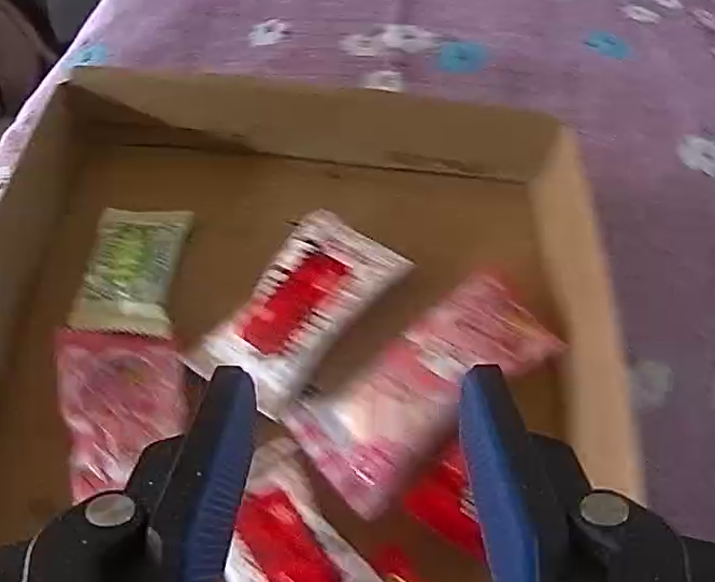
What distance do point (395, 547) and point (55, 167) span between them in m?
0.184

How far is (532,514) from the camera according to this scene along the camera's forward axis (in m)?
0.080

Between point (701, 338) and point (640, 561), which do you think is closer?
point (640, 561)

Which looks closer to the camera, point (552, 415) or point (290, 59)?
point (552, 415)

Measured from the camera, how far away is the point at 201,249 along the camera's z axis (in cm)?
24.5

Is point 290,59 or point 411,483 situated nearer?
point 411,483

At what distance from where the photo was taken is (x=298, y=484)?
19.6cm

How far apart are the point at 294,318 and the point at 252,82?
94 millimetres

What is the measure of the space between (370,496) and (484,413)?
0.100 m

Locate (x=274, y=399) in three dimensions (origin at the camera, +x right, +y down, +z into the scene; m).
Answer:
(-0.026, 0.035, 0.208)

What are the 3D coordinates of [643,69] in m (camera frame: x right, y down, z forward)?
(0.154, -0.115, 0.318)

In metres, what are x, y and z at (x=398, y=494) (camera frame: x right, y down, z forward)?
(0.012, 0.063, 0.198)

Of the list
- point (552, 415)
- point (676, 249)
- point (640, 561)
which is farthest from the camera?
point (676, 249)

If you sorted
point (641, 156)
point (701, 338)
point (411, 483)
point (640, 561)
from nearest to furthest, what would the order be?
1. point (640, 561)
2. point (411, 483)
3. point (701, 338)
4. point (641, 156)

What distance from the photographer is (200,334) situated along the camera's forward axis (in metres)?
0.228

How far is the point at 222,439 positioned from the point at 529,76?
27.0 centimetres

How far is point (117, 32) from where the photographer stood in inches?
12.12

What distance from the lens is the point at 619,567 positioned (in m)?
0.068

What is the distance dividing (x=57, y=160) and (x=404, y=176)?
14.1 centimetres

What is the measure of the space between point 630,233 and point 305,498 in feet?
0.568

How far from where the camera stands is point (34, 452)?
7.90 inches

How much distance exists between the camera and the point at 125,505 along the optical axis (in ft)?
0.262

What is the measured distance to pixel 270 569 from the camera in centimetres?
17.6
